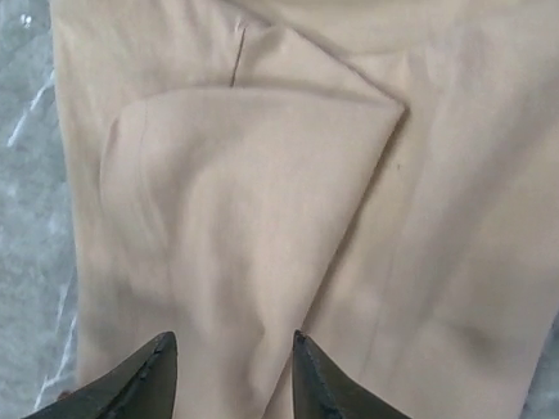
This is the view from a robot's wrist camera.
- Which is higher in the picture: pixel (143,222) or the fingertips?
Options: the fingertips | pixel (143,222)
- pixel (143,222)
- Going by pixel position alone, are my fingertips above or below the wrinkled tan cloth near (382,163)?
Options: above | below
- below
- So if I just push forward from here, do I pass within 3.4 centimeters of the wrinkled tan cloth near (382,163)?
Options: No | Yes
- No
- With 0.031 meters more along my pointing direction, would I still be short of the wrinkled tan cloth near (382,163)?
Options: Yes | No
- Yes
